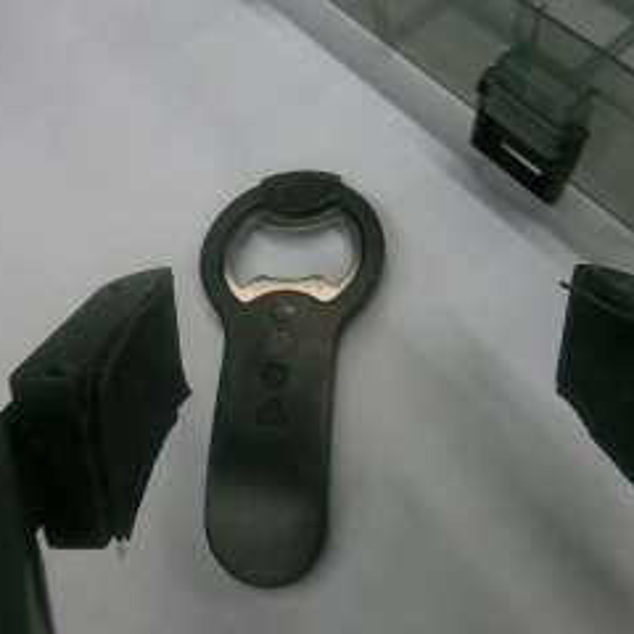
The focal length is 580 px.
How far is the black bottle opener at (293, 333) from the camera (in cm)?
14.3
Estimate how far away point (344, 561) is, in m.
0.12
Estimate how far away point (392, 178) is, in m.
0.16
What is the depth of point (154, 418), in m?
0.09
